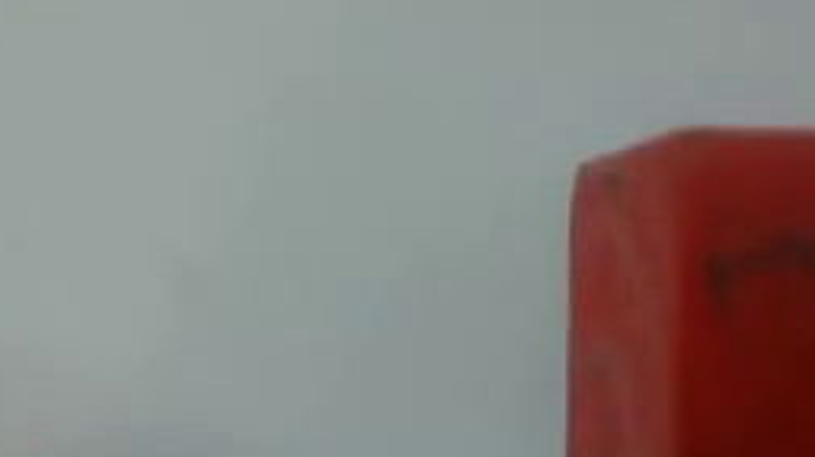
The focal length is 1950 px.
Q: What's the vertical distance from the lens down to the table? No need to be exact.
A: about 36 centimeters
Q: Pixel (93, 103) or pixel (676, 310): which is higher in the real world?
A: pixel (676, 310)
